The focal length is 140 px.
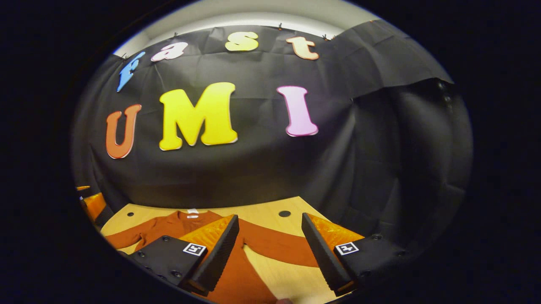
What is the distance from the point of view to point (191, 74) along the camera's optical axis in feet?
1.565

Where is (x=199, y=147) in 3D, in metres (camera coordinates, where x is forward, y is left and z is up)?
(0.518, 0.306, 0.041)

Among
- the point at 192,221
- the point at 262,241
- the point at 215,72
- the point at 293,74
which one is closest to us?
the point at 262,241

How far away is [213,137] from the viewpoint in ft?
1.740

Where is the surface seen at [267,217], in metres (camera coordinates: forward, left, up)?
(0.506, 0.016, -0.292)

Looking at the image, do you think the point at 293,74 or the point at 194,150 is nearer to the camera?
the point at 194,150

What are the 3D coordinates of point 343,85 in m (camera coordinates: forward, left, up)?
(0.691, -0.486, 0.536)

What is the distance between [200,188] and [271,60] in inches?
34.23

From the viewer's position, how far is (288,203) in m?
0.622

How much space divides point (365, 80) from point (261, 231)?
1.028m

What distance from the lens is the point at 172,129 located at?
473 millimetres

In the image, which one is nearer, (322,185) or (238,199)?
(238,199)

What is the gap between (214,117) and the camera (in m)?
0.524

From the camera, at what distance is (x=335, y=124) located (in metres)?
0.691

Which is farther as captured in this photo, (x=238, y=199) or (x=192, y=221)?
(x=238, y=199)

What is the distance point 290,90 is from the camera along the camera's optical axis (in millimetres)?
618

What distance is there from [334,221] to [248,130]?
0.896 metres

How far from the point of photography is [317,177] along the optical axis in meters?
0.712

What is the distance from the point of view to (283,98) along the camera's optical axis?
1.997ft

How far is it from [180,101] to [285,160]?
23.71 inches

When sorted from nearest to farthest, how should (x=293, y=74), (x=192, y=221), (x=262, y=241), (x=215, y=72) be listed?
(x=262, y=241), (x=192, y=221), (x=215, y=72), (x=293, y=74)

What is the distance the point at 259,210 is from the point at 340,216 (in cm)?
63.5

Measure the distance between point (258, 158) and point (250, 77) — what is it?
46.8 cm
